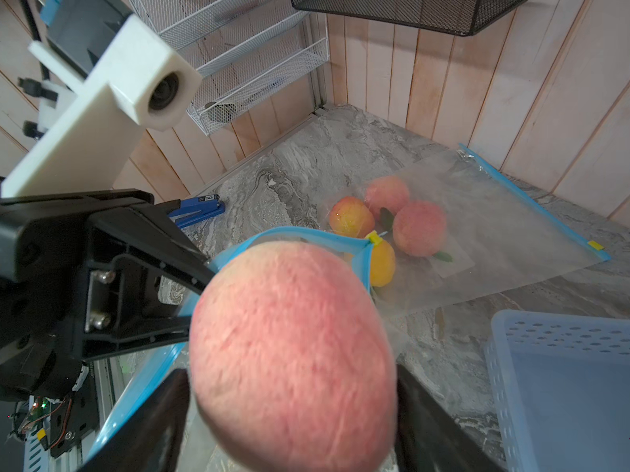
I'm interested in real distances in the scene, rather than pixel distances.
- For the log: distance between pixel 256,329 and pixel 301,207?
- Best guess: 483 mm.
- For the log: distance between pixel 115,67 and pixel 92,294?
- Best guess: 85 mm.
- For the log: distance between pixel 450,162 and pixel 476,63?
- Best guess: 150 mm.
- In terms of distance from the camera, by what margin does pixel 301,207 exceed pixel 115,67?
- Depth difference is 460 mm.
- How far does the camera sit from pixel 476,63?
- I'd estimate 449 mm.
- At what distance from the camera does pixel 450,162 appear?
- I'd estimate 533 mm.
- Is pixel 256,329 farther from the camera than pixel 92,294, or is it the other way around?
- I'd go with pixel 92,294.
- does pixel 190,83 exceed 200 mm in distance from the camera
(yes/no)
- No.
